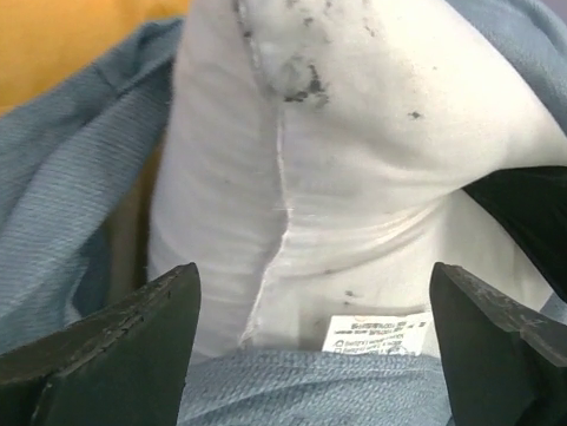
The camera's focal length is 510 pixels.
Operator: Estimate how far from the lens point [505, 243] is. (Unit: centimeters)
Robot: It's roughly 21.5 cm from the lens.
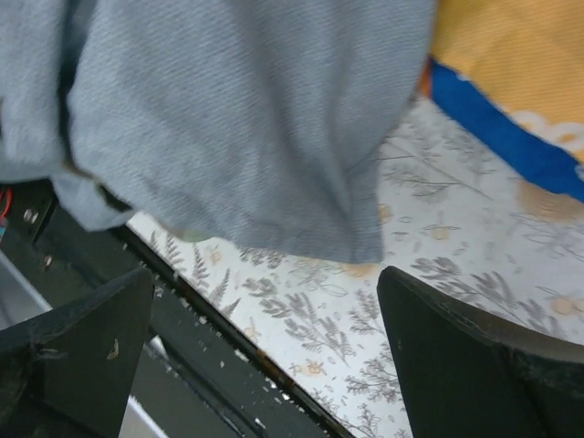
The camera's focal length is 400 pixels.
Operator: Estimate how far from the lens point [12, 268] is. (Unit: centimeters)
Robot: It's roughly 44.4 cm from the lens.
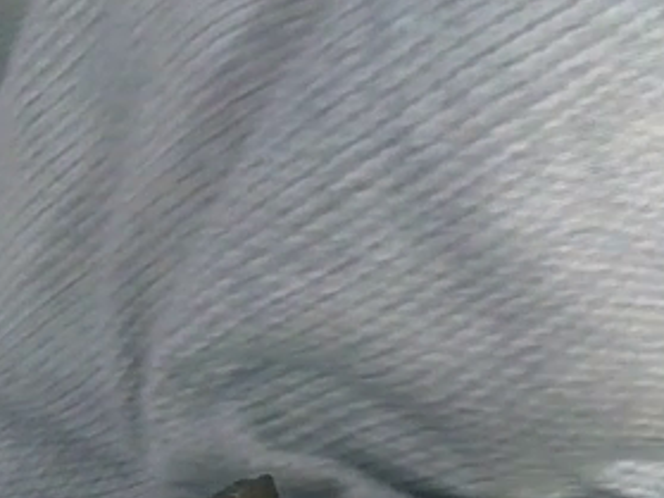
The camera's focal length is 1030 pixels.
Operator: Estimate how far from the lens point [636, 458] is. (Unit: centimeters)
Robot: It's roughly 16.1 cm from the lens.
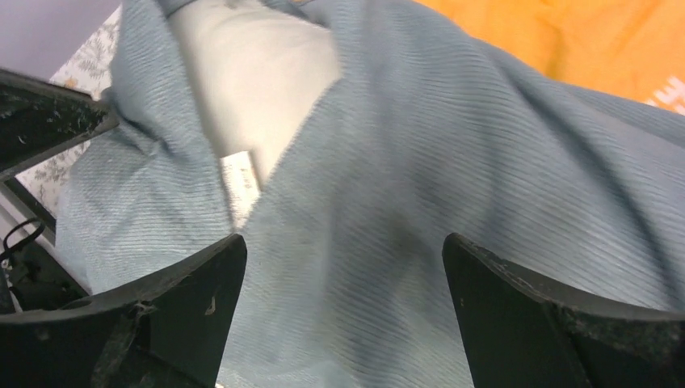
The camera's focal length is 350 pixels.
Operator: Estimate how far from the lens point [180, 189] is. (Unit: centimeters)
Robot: It's roughly 21.6 cm from the lens.
